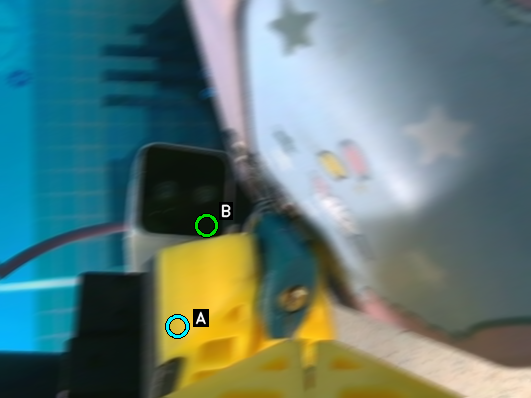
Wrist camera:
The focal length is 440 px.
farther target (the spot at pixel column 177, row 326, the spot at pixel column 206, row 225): spot at pixel column 206, row 225
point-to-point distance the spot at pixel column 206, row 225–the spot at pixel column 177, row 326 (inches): 3.6
